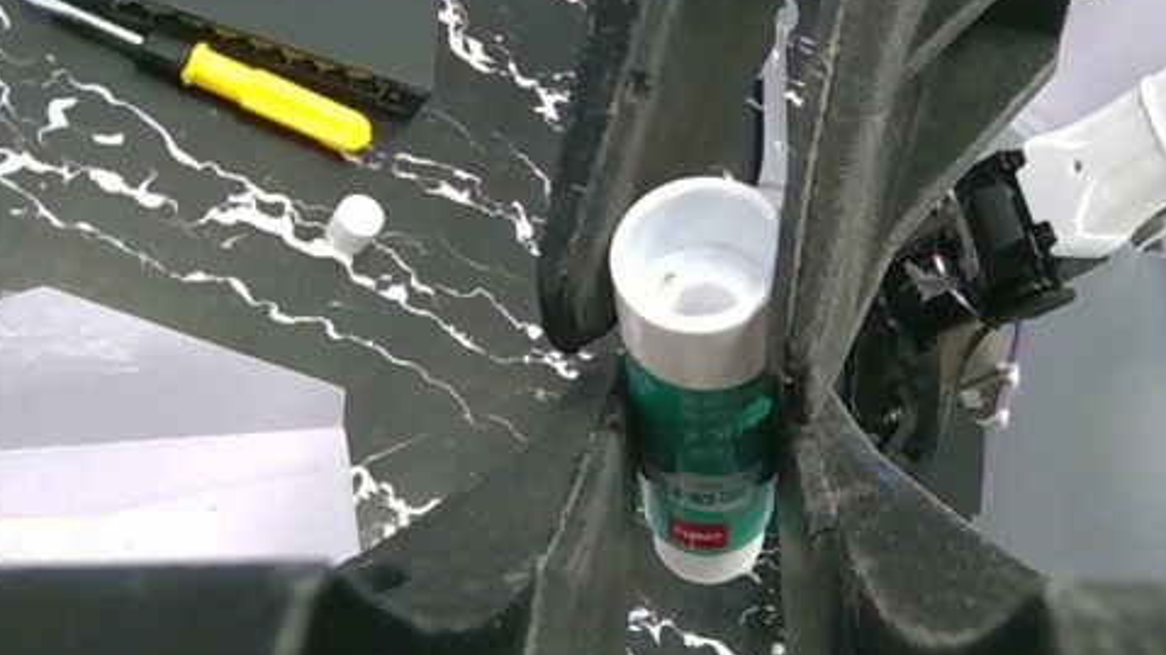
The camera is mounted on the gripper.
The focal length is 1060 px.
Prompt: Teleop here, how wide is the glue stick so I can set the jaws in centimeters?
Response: 1.5 cm

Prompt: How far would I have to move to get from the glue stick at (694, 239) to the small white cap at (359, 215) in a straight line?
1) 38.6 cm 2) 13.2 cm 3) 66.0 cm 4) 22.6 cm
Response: 1

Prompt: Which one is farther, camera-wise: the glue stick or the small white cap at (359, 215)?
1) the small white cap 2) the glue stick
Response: 1

